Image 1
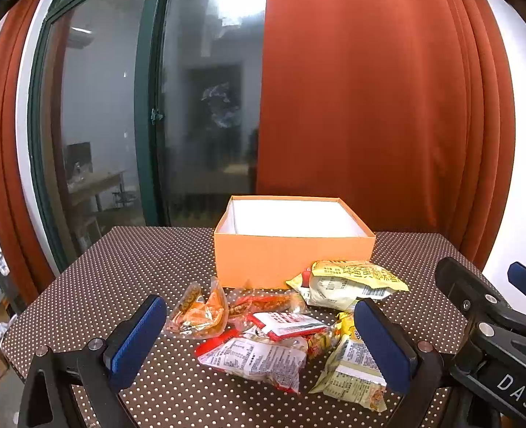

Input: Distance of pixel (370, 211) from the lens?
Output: Roughly 61.5 centimeters.
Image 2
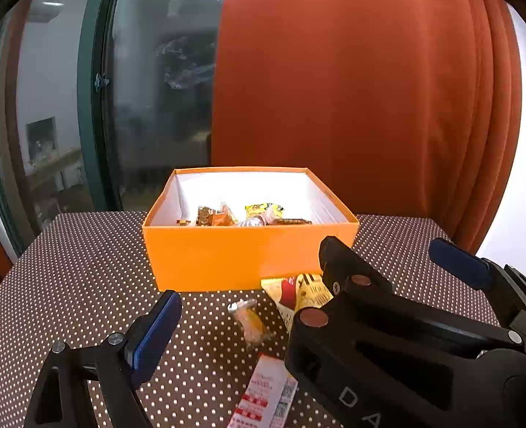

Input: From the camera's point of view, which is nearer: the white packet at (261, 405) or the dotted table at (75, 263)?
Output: The white packet.
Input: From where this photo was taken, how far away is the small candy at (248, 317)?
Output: Roughly 24.9 centimeters.
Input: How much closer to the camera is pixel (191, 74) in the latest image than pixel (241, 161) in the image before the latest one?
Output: 25.6 centimeters.
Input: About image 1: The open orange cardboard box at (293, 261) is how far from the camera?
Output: Roughly 37.0 centimeters.
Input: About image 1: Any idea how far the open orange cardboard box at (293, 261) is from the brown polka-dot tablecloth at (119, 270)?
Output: Roughly 38.7 centimeters.
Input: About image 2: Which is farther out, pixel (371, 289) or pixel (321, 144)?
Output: Pixel (321, 144).
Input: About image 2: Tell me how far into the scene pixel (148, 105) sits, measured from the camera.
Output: Roughly 54.4 centimeters.
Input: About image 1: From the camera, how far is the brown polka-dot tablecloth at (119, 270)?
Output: Roughly 42.7 centimeters.
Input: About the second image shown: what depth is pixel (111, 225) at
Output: Roughly 43.3 centimeters.
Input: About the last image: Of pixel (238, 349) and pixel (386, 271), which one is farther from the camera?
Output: Pixel (386, 271).
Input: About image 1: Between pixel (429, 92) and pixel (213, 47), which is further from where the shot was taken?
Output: Pixel (213, 47).
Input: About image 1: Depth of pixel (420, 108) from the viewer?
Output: Roughly 47.4 centimeters.
